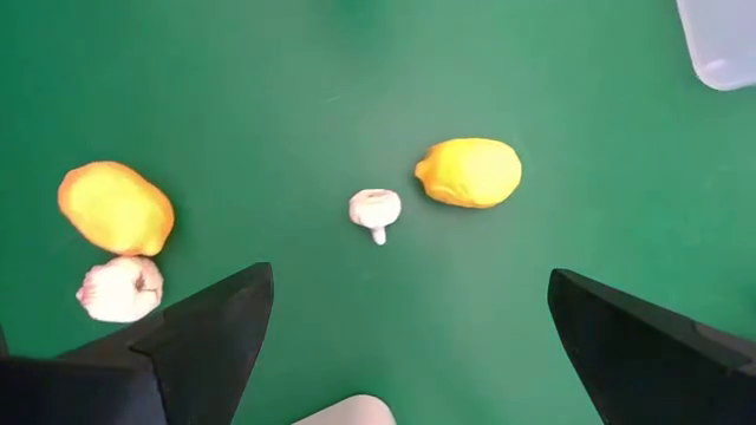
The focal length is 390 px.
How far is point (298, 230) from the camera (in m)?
0.287
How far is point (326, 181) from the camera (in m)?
0.288
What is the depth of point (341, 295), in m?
0.286
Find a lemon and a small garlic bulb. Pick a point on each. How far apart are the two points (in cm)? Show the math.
Lemon: pixel (468, 171), depth ≈ 24.4 cm
Small garlic bulb: pixel (119, 294), depth ≈ 24.7 cm
Offset in the image plane ≈ 23.9 cm
Depth offset = 24.7 − 24.4 = 0.3 cm
Straight-line distance = √(offset in the image plane² + depth offset²) = √(23.9² + 0.3²) = 23.9 cm
